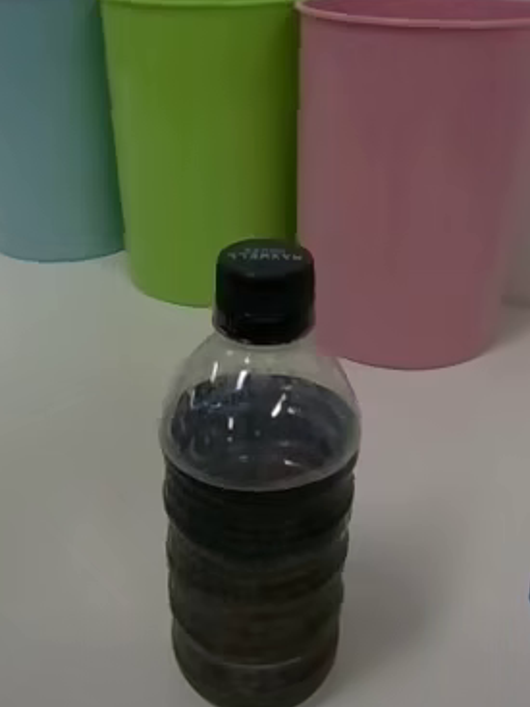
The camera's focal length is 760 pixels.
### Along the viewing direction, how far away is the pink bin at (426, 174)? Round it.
0.46 m

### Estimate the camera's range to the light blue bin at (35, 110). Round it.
0.61 m

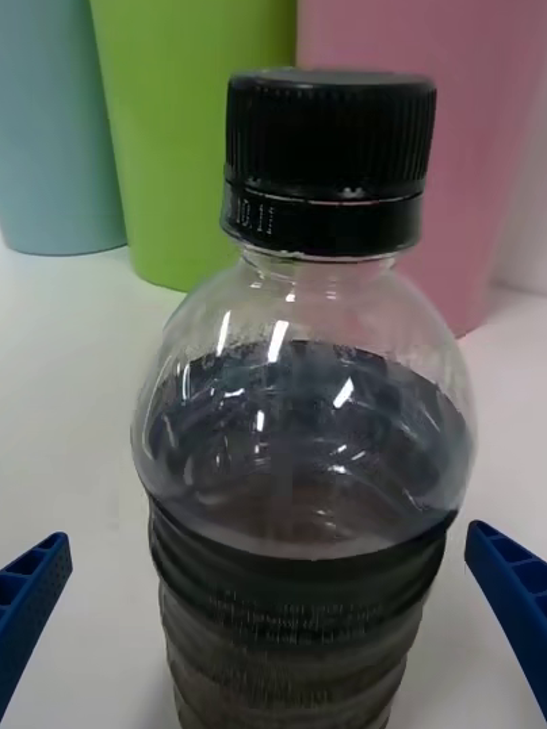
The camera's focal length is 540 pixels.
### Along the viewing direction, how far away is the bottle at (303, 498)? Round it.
0.09 m

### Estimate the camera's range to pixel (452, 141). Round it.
0.31 m

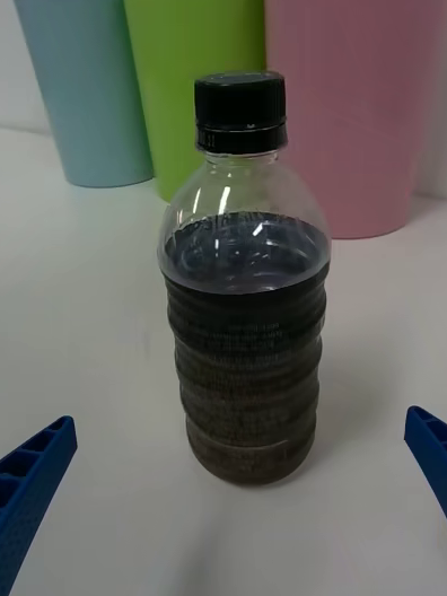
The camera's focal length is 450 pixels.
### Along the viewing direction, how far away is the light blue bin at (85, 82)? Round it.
0.52 m

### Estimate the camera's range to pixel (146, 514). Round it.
0.22 m

